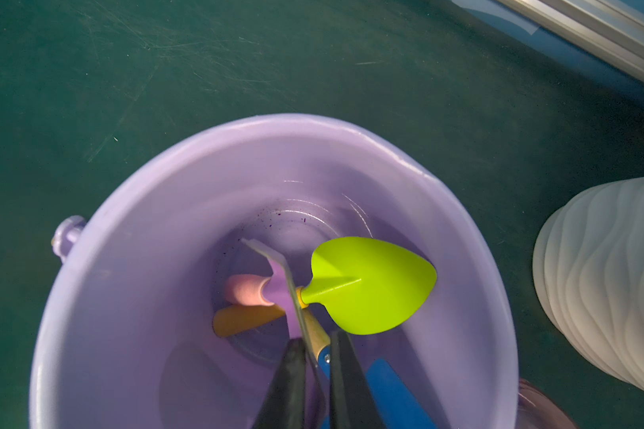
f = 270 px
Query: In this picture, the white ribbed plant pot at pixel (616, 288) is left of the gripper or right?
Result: right
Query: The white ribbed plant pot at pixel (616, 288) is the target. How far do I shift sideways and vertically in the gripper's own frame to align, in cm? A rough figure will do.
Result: right 26 / down 7
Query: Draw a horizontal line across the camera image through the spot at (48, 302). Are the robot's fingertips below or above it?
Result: below
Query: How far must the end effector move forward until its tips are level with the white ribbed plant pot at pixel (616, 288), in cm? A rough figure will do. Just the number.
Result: 11
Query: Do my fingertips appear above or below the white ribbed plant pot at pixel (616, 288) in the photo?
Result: below
